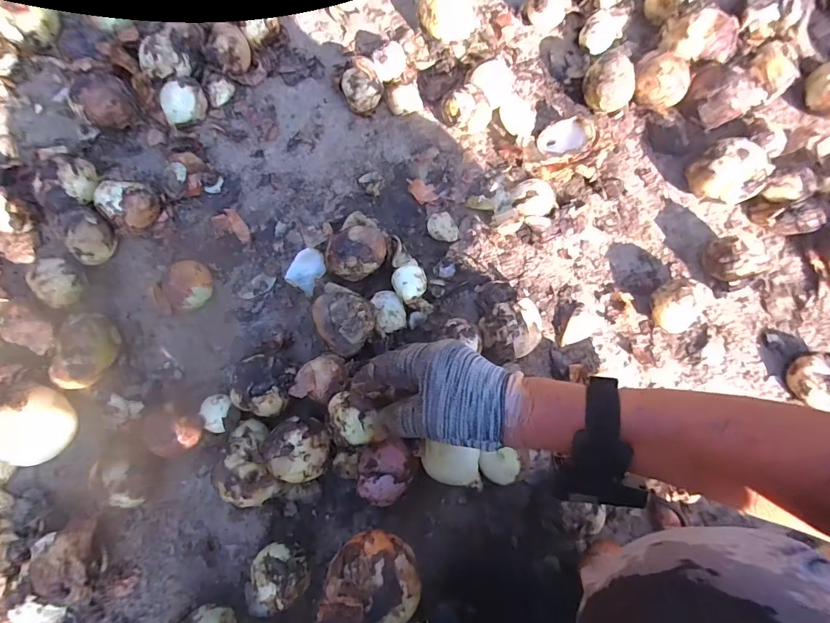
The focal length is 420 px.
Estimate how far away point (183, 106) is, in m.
0.488
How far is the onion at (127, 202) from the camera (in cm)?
47.4
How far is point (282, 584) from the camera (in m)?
0.393
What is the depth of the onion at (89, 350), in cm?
45.0
